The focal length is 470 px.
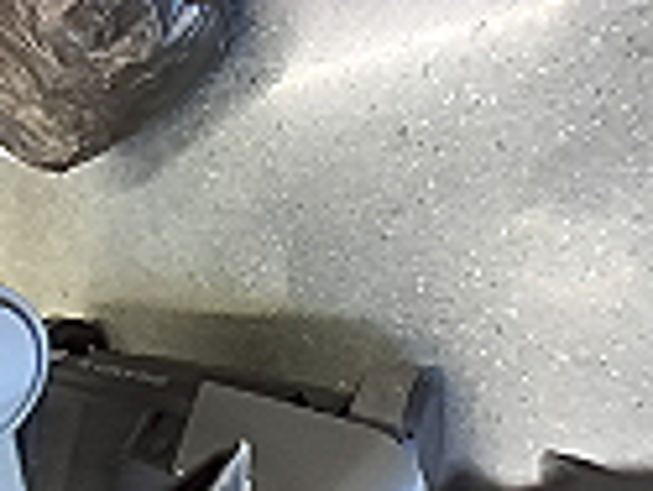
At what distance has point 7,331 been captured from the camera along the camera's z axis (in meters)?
0.351

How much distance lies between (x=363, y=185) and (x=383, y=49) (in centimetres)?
14.8

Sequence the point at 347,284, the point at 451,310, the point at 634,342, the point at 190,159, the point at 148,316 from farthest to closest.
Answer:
the point at 148,316 > the point at 190,159 > the point at 347,284 > the point at 451,310 > the point at 634,342

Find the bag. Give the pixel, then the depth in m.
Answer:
(80, 75), 0.525 m

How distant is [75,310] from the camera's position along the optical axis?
33.05 inches

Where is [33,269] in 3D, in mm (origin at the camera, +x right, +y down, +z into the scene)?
(-547, 44, 886)

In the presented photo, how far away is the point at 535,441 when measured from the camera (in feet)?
1.602

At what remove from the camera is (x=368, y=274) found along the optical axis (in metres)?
0.555

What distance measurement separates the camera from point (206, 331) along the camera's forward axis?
692 millimetres

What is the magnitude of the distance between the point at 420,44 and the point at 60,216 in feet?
2.199

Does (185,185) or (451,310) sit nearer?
(451,310)

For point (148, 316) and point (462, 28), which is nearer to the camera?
point (462, 28)

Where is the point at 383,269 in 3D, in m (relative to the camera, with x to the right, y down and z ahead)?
(0.066, 0.027, 0.545)

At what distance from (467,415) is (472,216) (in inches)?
8.62

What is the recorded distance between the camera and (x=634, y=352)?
1.437ft

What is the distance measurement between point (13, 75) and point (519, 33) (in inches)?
21.44

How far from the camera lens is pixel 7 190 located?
0.893 meters

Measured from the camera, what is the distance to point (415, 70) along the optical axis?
498mm
